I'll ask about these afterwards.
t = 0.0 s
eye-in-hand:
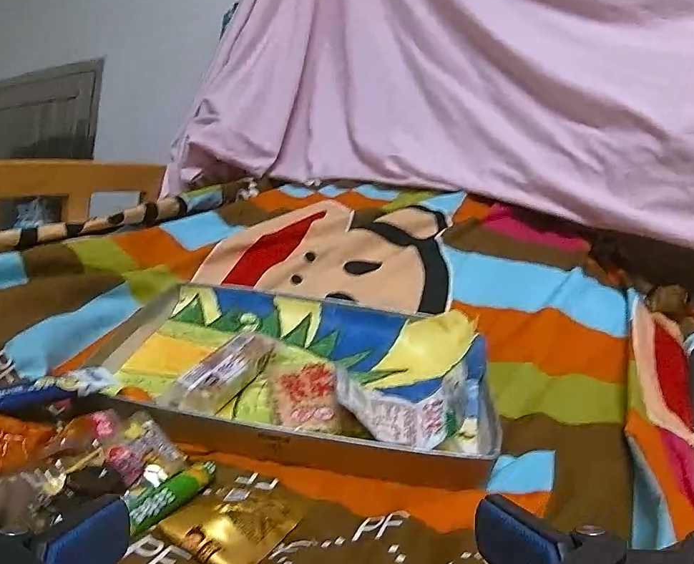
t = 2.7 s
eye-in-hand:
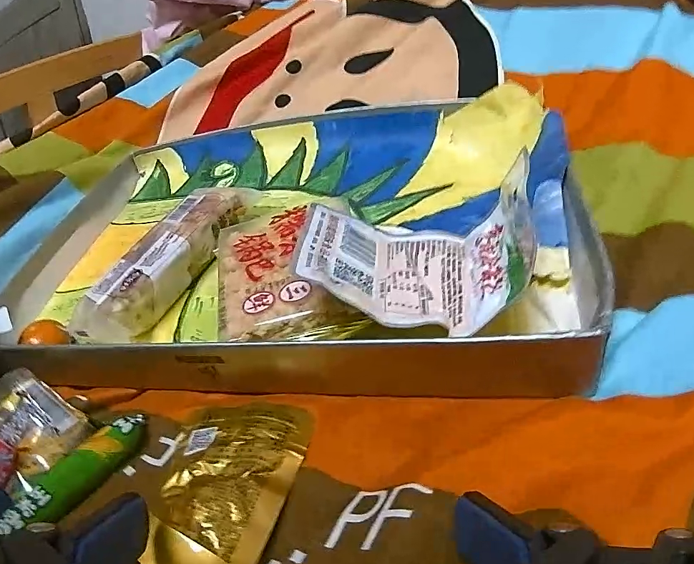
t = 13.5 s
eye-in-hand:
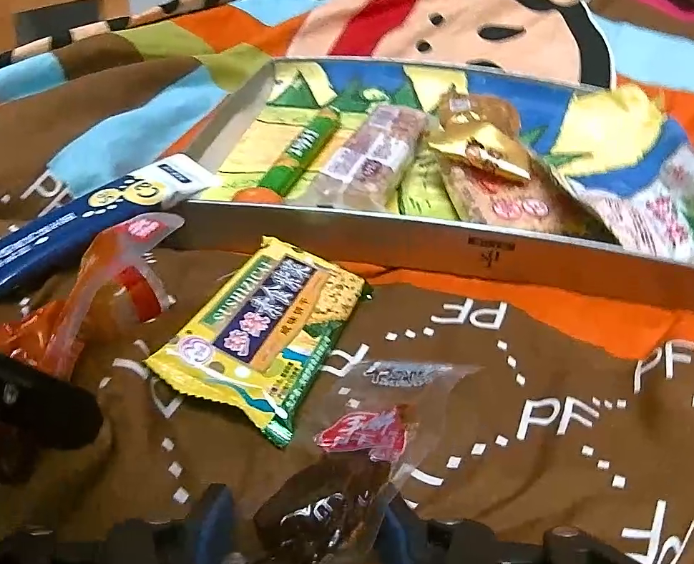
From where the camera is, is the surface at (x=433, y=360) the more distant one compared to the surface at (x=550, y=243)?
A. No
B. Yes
A.
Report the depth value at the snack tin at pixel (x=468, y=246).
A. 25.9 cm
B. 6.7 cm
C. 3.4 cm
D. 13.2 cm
A.
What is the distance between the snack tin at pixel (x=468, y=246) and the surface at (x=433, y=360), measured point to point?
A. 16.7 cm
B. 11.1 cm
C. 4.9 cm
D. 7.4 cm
D.
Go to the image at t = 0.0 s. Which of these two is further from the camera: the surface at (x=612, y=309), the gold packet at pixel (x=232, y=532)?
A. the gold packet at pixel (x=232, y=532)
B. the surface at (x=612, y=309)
B.
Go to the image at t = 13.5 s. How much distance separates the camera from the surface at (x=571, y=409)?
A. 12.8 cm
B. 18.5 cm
B.
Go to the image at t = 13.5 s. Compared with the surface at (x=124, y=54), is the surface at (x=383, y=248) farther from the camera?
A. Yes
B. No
B.
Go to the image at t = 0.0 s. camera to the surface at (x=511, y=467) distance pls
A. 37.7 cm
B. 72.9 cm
A.
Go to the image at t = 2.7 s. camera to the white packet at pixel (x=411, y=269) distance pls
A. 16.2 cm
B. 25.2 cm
B.
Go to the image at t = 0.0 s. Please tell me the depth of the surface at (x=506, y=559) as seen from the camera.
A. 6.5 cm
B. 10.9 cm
B.
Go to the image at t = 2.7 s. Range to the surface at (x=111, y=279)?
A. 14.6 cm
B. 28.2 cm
B.
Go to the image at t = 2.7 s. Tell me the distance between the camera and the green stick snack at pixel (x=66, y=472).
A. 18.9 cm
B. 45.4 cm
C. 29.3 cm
A.
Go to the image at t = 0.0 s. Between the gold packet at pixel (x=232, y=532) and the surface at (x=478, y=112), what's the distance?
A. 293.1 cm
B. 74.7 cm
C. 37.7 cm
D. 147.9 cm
B.
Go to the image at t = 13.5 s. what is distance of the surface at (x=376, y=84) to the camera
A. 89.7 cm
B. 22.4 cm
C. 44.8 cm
C.
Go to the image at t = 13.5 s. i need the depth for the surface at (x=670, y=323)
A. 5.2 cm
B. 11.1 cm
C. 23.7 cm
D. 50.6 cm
C.
